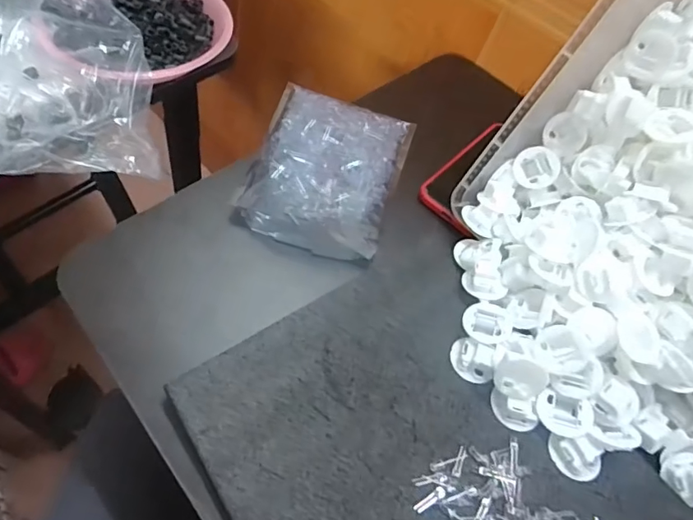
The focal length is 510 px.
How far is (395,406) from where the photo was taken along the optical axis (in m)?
0.362

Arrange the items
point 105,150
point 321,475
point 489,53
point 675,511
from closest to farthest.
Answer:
1. point 321,475
2. point 675,511
3. point 105,150
4. point 489,53

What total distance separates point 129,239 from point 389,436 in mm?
242

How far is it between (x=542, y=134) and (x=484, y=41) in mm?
208

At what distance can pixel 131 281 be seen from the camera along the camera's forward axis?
14.77 inches

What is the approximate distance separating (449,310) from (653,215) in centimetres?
15.2

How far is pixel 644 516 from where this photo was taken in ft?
1.174

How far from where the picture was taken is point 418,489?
1.103 ft

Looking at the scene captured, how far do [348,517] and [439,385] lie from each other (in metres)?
0.107

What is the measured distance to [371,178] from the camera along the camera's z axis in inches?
18.00

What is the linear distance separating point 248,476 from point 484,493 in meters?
0.146

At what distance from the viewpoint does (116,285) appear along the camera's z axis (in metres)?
0.370

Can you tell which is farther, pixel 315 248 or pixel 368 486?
pixel 315 248

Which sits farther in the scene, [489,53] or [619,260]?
[489,53]

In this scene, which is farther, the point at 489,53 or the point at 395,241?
the point at 489,53

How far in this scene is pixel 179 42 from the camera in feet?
1.621

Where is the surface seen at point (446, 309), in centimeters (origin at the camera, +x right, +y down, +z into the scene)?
(7.4, 3.7, 40.6)

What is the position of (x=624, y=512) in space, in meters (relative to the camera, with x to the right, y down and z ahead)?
(0.170, 0.155, 0.356)

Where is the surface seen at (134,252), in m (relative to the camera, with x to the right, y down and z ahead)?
(-0.169, -0.006, 0.385)

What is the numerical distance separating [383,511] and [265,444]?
0.081 meters

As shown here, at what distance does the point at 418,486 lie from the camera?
33.7 cm

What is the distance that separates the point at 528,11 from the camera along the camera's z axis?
52.2 cm

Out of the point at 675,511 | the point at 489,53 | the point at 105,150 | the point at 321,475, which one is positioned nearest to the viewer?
the point at 321,475
